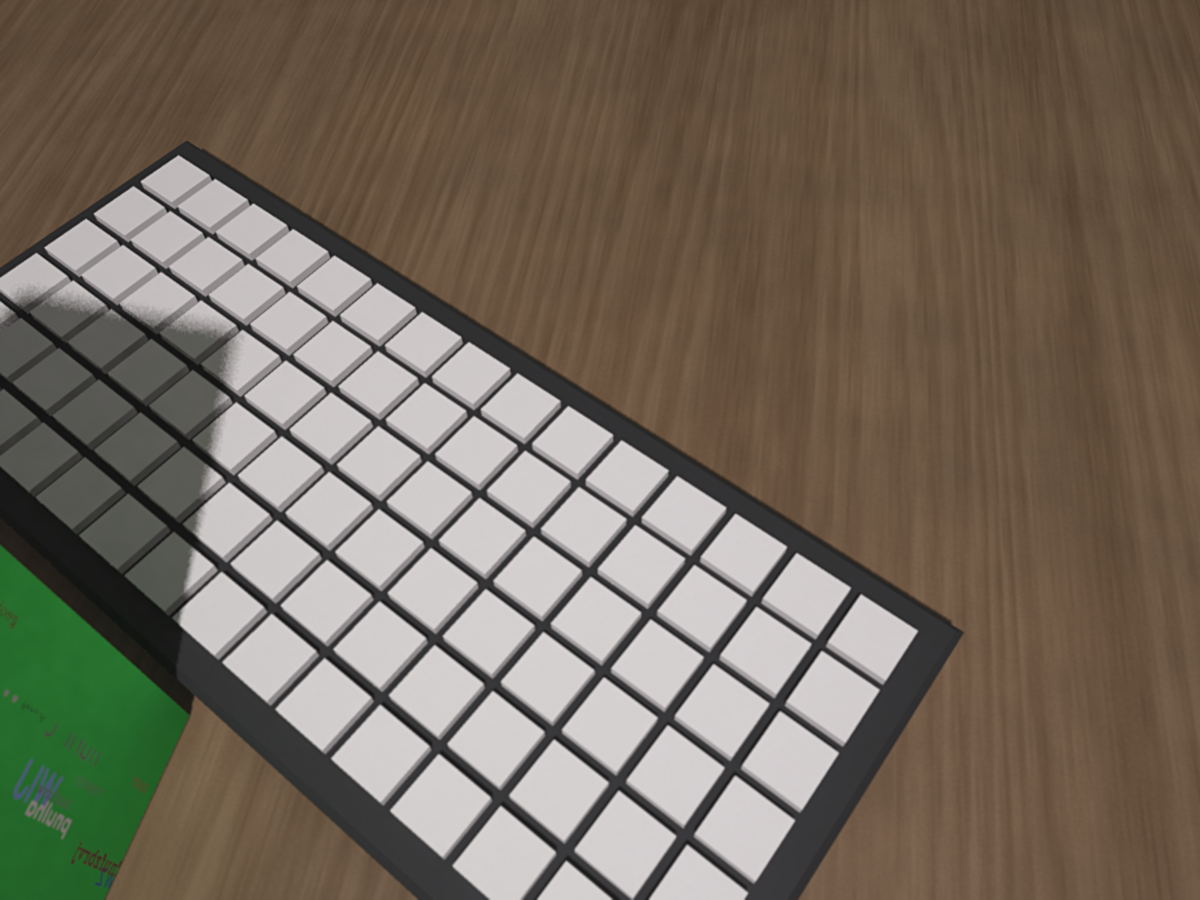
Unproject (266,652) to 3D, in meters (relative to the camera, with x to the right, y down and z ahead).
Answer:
(-0.082, 0.050, 0.247)

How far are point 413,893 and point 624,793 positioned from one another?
0.051 m

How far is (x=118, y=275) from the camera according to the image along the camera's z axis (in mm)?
314

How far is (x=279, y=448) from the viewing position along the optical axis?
0.279m

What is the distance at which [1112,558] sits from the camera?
27.8 cm

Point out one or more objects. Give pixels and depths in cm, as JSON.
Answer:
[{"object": "keyboard", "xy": [435, 563], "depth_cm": 25.9}]

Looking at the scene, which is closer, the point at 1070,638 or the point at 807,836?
the point at 807,836

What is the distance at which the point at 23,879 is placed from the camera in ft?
0.657

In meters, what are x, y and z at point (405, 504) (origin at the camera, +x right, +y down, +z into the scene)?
(-0.052, 0.015, 0.269)

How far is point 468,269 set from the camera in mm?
337

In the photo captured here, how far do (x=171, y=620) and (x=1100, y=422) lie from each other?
0.268 metres

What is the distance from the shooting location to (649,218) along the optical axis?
1.146 feet

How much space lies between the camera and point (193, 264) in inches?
12.44

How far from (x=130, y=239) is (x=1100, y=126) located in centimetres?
34.5

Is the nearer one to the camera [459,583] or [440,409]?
[459,583]

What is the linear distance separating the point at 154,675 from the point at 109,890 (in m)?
0.052

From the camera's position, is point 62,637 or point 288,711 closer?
point 62,637

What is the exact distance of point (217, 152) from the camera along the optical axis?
0.369 metres
